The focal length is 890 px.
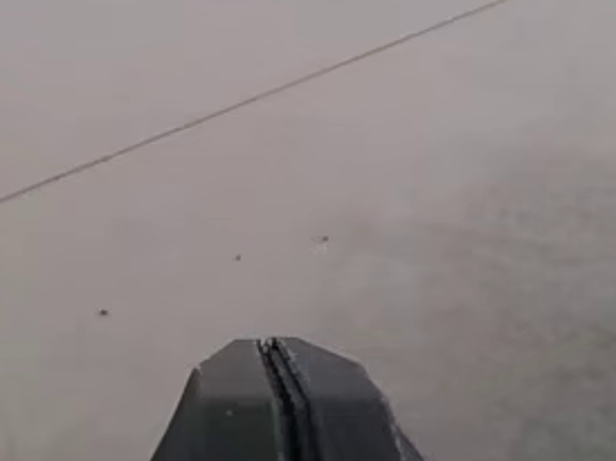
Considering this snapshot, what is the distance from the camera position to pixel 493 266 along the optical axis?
0.246 meters

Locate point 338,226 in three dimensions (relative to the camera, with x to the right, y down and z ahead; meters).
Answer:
(0.008, -0.001, 0.257)

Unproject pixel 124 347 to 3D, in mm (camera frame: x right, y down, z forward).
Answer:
(-43, 27, 203)

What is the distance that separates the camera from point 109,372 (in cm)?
19.5

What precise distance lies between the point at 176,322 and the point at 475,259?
8.6 cm

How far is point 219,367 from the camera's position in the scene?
83 mm

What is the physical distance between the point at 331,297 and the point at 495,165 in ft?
0.304

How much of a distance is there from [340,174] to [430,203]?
30 millimetres

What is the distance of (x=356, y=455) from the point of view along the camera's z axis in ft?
0.231

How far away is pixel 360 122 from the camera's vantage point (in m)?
0.313

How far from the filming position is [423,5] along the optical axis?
1.380 feet

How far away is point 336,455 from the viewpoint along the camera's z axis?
0.229 ft

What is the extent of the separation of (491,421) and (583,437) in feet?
0.063

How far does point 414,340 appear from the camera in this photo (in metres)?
0.217

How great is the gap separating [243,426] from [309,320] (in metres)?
0.146

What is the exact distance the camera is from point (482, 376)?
0.685 feet

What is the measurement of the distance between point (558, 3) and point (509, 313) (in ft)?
0.826

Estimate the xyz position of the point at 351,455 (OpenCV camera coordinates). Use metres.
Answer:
(0.003, 0.018, 0.070)
